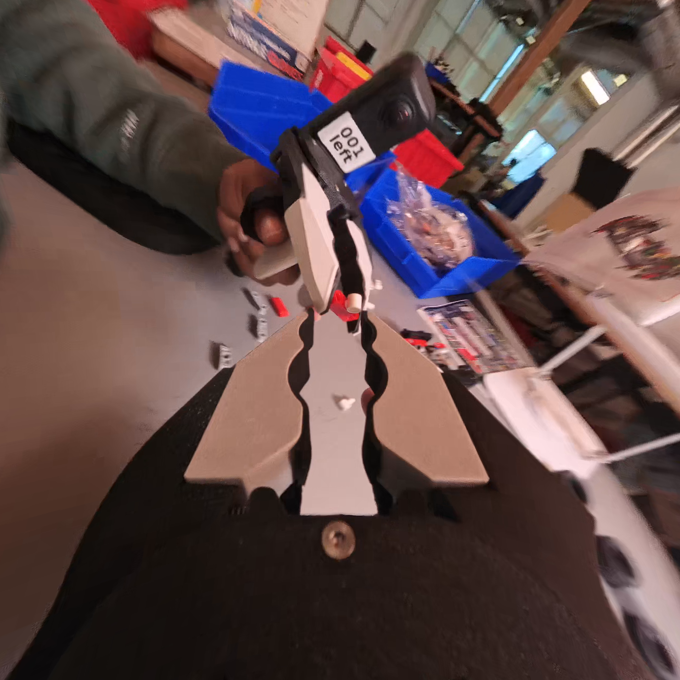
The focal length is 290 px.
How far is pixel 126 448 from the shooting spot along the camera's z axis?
0.163 meters

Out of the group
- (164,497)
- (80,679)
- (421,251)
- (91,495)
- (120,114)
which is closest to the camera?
(80,679)

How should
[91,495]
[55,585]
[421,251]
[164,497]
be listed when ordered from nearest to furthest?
1. [164,497]
2. [55,585]
3. [91,495]
4. [421,251]

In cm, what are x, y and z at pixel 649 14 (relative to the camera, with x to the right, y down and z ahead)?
(297.3, -313.3, 274.5)

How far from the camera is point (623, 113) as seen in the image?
143.26 inches

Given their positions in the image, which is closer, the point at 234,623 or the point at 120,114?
the point at 234,623

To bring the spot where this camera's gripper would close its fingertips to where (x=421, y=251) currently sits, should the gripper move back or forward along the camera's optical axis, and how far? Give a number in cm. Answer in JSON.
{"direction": "forward", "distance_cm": 34.2}

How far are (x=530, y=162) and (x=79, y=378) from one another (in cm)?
661.6

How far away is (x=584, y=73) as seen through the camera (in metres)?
4.121

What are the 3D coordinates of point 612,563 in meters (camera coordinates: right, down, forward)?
(0.268, 0.220, 0.281)

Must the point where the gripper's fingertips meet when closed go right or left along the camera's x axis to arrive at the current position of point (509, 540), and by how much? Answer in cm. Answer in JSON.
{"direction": "right", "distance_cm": 3.1}

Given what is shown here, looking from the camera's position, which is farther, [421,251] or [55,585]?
[421,251]

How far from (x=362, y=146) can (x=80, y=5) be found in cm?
25.2

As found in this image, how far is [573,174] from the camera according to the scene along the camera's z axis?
13.695 ft

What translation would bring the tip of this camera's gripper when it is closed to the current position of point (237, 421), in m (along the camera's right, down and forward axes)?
(-0.027, 0.036, -0.076)

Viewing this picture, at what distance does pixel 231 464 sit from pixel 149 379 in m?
0.161

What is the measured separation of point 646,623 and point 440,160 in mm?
891

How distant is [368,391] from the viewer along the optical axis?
271 mm

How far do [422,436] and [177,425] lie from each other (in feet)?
0.208

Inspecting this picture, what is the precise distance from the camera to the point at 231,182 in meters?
0.217

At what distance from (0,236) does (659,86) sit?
19.423ft

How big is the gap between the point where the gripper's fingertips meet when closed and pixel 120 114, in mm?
257

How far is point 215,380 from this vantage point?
9.0 cm

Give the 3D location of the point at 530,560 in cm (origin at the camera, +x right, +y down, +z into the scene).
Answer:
(3.4, 3.9, 5.0)

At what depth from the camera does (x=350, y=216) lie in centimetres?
22.4

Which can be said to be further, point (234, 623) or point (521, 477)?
point (521, 477)

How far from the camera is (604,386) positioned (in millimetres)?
1696
